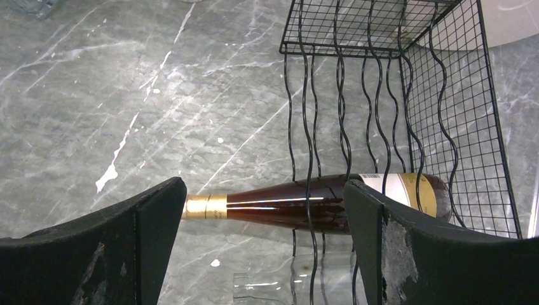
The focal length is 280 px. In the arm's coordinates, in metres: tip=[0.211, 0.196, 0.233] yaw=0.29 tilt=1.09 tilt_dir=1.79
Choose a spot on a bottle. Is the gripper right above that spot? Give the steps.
Bottle: pixel (268, 206)
Going straight down, the gripper lands at: (251, 199)
Offset right in the image ≈ 0.020 m
Offset up in the image ≈ -0.008 m
Image right, in the arm's axes = (cos(yaw), sin(yaw)) = (cos(0.29), sin(0.29)) = (0.958, 0.286)
Image up, in the arm's axes = (-sin(yaw), cos(yaw)) = (-0.286, 0.958)
Move = offset right × image right + offset up × image up = 0.020 × (0.958, 0.286) + (-0.008) × (-0.286, 0.958) = (0.021, -0.002) m
Target = tip + move = (0.211, 0.196) + (0.021, -0.002) = (0.232, 0.194) m
Distance to move = √(0.021² + (-0.002)²) = 0.021 m
Lined up (within 0.02 m)? 0.021 ≥ 0.02, so no
